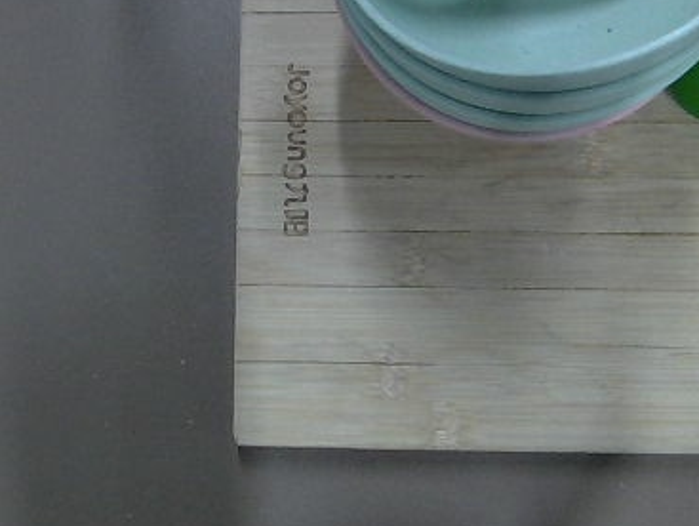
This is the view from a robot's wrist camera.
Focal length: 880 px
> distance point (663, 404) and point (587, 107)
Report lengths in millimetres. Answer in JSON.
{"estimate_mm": 140}
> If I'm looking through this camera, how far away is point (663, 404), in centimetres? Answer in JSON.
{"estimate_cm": 35.3}
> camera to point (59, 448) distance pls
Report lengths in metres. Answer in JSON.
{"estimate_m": 0.360}
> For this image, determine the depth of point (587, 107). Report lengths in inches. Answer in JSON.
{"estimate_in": 10.7}
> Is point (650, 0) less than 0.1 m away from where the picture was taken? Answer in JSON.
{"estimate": false}
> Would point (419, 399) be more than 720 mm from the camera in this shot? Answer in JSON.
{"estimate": false}
